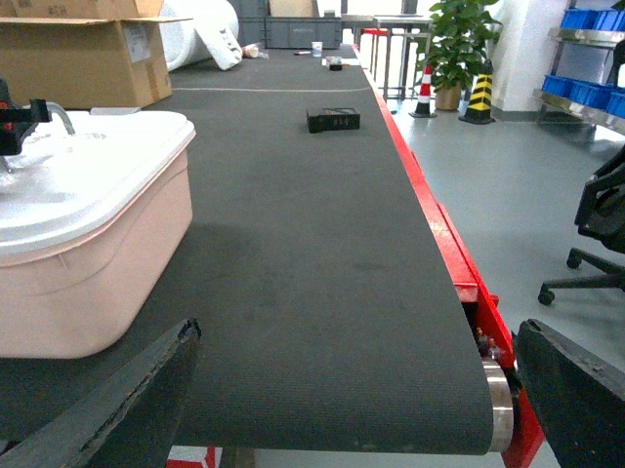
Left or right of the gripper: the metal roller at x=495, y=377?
For the metal roller at x=495, y=377, it's right.

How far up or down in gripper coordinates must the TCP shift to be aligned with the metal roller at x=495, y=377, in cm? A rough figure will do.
You'd move 22 centimeters down.

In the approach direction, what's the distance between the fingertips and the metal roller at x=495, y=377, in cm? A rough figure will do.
Something like 17 centimeters.

